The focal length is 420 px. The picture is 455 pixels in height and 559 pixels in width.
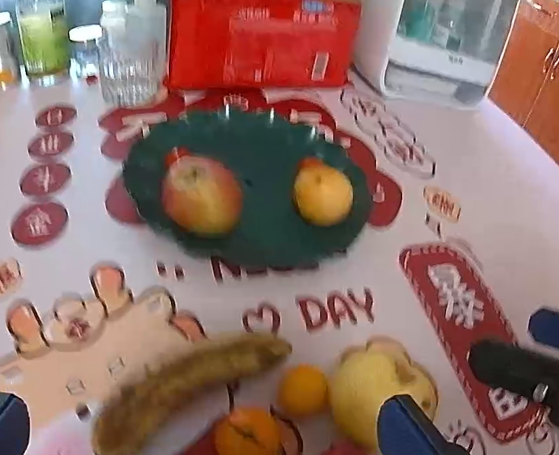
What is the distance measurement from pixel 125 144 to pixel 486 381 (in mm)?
421

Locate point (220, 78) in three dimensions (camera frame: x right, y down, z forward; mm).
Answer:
(-73, -206, 545)

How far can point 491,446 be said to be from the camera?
26.8 centimetres

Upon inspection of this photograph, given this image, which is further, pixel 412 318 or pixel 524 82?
pixel 524 82

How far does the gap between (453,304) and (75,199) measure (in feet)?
1.220

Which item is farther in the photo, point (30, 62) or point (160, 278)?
point (30, 62)

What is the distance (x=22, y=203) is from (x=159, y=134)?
0.525ft

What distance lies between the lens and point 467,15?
587 mm

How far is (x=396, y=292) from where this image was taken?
1.183 ft

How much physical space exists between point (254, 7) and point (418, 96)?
1.109 feet

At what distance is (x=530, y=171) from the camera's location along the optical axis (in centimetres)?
62.4

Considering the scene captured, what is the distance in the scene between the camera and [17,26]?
486 millimetres

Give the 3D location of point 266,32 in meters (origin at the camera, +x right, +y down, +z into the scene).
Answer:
(-0.007, -0.261, 0.519)

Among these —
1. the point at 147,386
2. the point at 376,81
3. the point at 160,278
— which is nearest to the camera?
the point at 147,386

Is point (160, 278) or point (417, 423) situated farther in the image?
point (160, 278)

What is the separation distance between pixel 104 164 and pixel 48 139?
0.096m

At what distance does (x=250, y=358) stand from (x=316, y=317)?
3.31 inches

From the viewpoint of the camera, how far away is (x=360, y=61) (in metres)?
0.679

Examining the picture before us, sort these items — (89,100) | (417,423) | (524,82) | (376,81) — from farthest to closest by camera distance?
(524,82) → (376,81) → (89,100) → (417,423)

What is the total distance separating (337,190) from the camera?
0.364 metres

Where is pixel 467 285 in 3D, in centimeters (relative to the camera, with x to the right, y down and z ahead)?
(19.2, 5.2, 38.9)

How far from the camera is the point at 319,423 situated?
260mm

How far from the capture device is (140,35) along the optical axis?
52.9 cm
